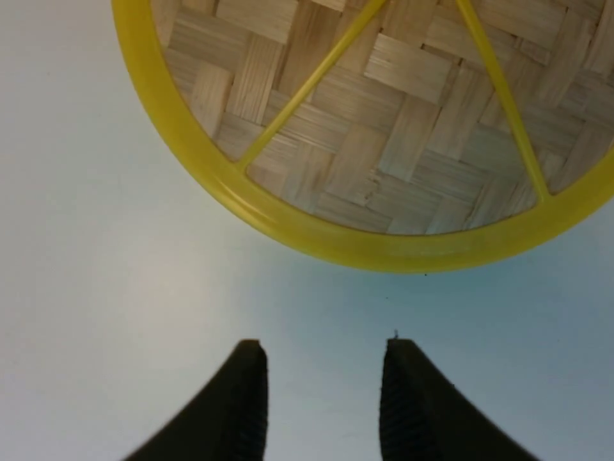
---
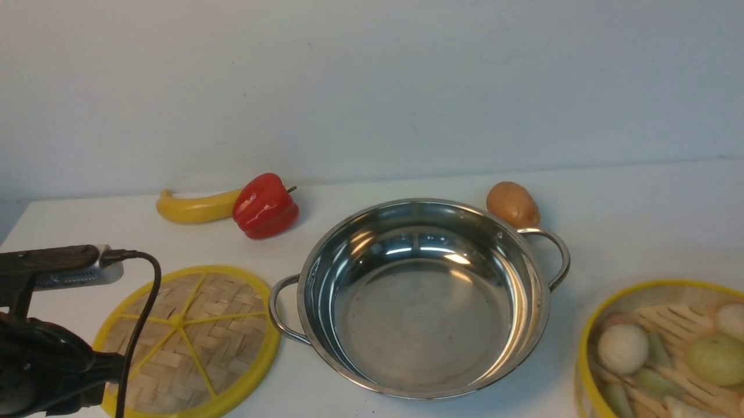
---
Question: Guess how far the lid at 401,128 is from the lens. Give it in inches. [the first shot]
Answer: 8.0 inches

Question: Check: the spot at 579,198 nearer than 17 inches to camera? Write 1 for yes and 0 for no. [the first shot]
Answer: 1

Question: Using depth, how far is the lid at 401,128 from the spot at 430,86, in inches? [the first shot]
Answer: 0.7 inches

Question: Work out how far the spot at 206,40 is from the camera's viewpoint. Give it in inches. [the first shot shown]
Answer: 8.2 inches

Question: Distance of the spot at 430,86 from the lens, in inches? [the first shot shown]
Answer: 7.9 inches

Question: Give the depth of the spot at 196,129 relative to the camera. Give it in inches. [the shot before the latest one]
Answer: 8.4 inches

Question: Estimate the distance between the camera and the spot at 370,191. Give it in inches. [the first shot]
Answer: 8.3 inches

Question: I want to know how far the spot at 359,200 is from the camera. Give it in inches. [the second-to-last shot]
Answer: 8.3 inches

